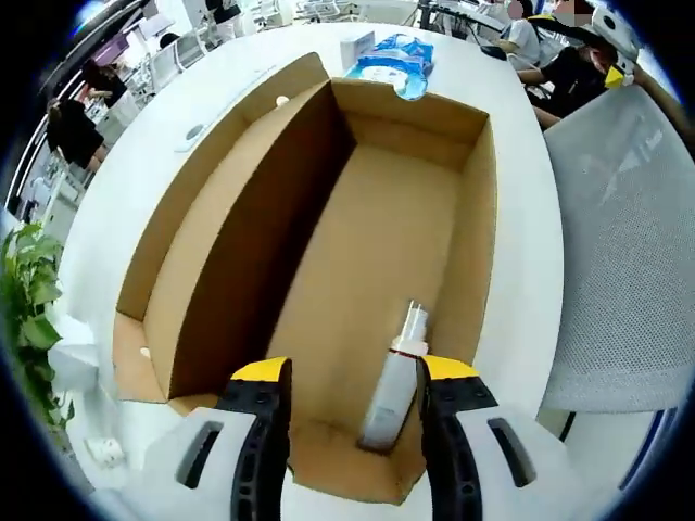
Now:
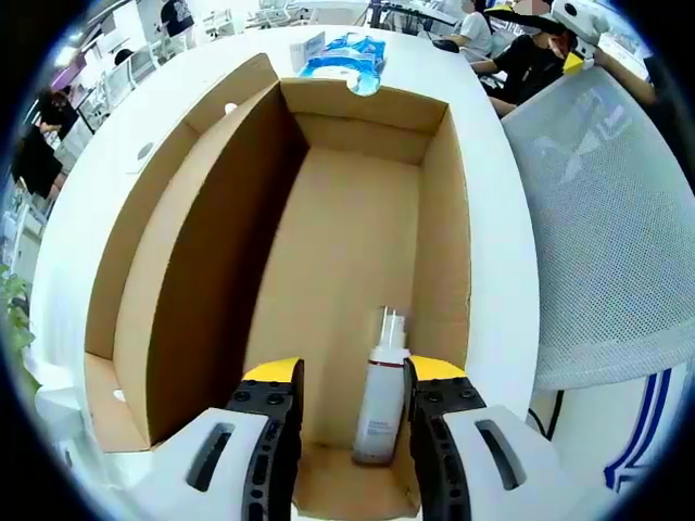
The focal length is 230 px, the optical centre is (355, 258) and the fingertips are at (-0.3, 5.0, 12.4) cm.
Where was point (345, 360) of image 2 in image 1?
[367, 345]
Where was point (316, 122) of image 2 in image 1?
[364, 120]
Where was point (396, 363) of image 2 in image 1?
[414, 354]
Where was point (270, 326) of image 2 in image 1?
[302, 306]
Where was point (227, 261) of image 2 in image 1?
[269, 242]
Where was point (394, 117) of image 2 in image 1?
[438, 123]
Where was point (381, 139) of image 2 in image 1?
[425, 143]
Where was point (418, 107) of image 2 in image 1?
[460, 116]
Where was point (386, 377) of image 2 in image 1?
[402, 366]
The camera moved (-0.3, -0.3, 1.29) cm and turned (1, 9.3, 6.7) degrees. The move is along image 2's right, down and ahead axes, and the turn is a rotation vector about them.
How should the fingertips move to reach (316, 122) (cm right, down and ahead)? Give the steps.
Match in image 1: (364, 120)
Lens distortion: too large to triangulate
Estimated depth ~ 19.3 cm
Right of the camera ~ -3.8 cm
Down from the camera ~ -13.3 cm
Offset = (right, down, depth) - fingertips = (-3.8, -13.3, 19.3) - (-0.3, 5.0, 12.4) = (-3.5, -18.3, 6.9) cm
If I closed now, would that point be between the fingertips? no
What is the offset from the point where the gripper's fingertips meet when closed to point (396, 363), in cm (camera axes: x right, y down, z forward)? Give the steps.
Match in image 1: (414, 354)
Lens distortion: small
Corrected for the turn = (414, 354) rotated by (-1, -9.3, -6.7) degrees = (386, 350)
Shift in y = 350 - 363 = -13 px
Pixels from centre = 350 - 258 = 92 px
Depth = (focal length * move down - pixels from centre * move ahead) / shift = (230 * (-0.3) - 92 * 1.29) / (-13) = (-69 - 118.68) / (-13) = -187.68 / (-13) = 14.4 cm
Right of the camera ~ 2.8 cm
Down from the camera ~ 7.2 cm
Offset = (right, down, depth) - fingertips = (2.8, 7.2, 14.4) - (-0.3, 5.0, 12.4) = (3.1, 2.2, 2.0) cm
If I closed now, would that point be between the fingertips? no
